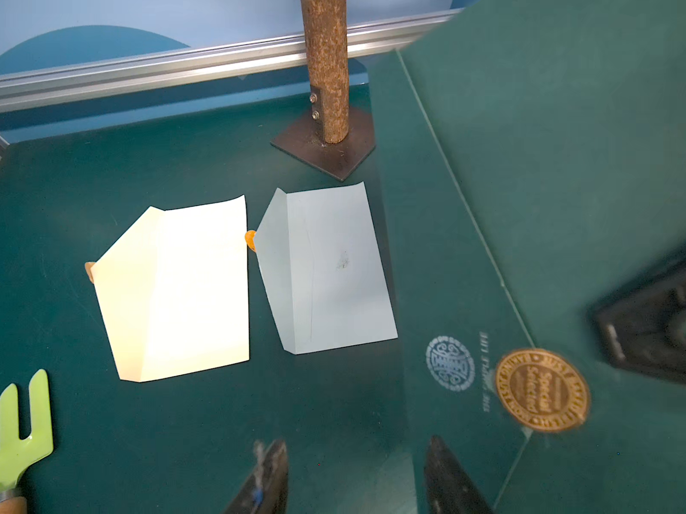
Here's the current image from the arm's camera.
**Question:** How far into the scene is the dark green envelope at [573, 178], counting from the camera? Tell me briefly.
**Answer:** Close to 8.2 cm.

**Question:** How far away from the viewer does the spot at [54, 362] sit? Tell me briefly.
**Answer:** Around 30.9 cm.

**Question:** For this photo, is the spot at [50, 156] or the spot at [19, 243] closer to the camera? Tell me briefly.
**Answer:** Going with the spot at [19, 243].

